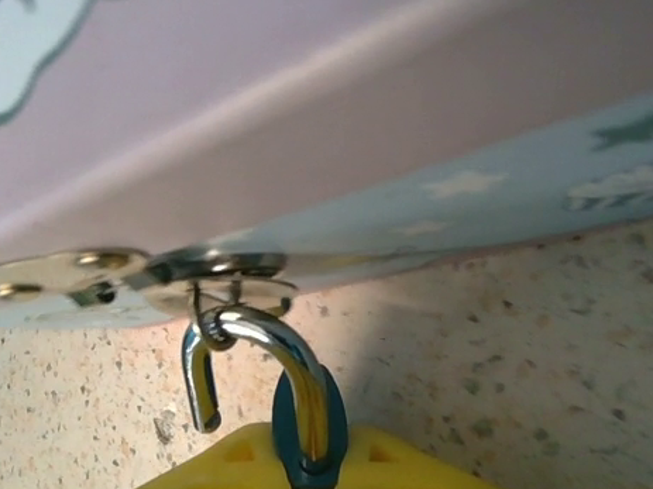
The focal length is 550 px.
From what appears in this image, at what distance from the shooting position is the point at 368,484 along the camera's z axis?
7.2cm

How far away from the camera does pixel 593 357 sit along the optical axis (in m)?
0.08

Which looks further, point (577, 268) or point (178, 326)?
point (178, 326)

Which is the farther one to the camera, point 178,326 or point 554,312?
point 178,326

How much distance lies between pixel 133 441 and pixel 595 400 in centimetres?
11.5

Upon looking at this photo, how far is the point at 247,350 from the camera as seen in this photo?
124mm

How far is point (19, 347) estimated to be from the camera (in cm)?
18.8

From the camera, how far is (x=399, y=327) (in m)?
0.10

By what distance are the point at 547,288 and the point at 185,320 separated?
0.09 meters

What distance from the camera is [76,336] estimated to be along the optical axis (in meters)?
0.17

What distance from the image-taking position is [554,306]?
0.09m

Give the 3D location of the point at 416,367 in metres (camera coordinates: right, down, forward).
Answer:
(0.016, 0.022, 0.100)

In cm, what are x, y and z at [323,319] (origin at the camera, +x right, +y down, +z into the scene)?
(-0.1, 1.5, 11.3)

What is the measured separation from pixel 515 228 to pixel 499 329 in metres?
0.02

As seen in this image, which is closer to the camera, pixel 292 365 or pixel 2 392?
pixel 292 365

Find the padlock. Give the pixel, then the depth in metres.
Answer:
[278,340], 0.079 metres

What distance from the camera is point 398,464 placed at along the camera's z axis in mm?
77

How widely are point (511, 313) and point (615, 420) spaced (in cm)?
2.1
